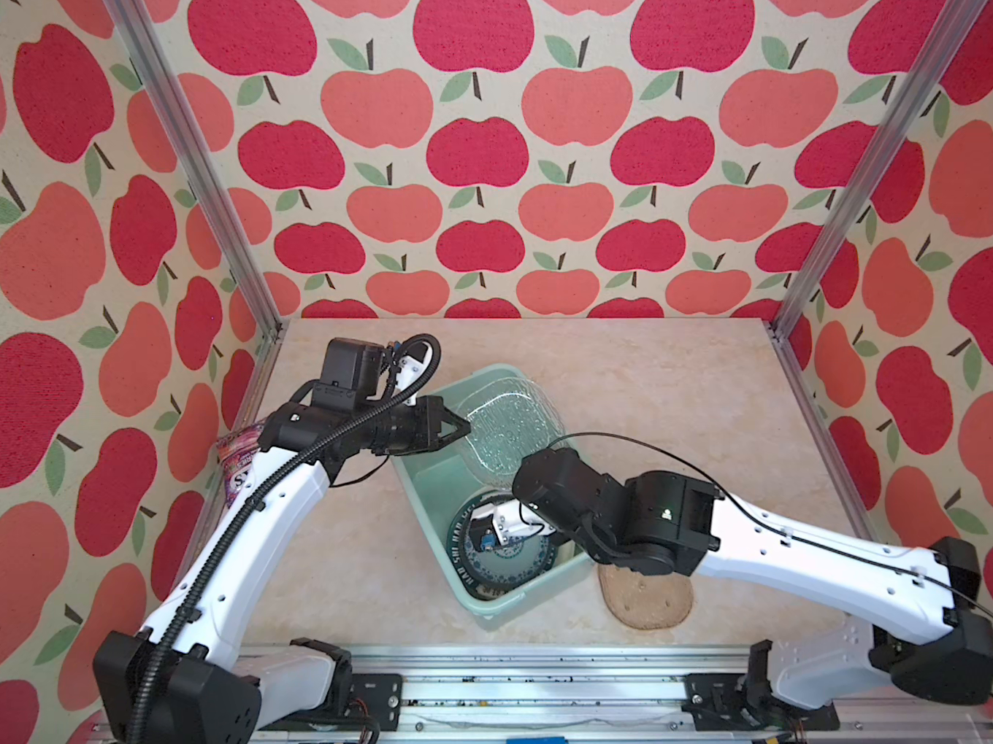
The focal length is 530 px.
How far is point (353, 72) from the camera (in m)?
0.867
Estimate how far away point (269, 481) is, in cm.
48.3
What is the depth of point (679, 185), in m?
1.020
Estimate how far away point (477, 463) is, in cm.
71.7
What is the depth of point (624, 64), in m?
0.870
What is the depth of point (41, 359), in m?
0.642
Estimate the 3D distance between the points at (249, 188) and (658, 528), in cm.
95.7
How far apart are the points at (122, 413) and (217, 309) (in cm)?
34.9
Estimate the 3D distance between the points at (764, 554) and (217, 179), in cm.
105.2
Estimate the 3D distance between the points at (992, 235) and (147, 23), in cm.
125.2
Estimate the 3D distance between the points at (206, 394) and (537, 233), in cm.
72.5
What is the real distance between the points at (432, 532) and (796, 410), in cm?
80.1
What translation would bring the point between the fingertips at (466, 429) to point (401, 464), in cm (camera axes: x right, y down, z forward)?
-9.9, 5.6, 4.3
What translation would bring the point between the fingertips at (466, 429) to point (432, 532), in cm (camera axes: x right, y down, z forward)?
-4.5, 13.7, -2.3
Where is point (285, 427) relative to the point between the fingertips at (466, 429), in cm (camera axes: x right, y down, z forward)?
-16.4, -2.4, -21.8
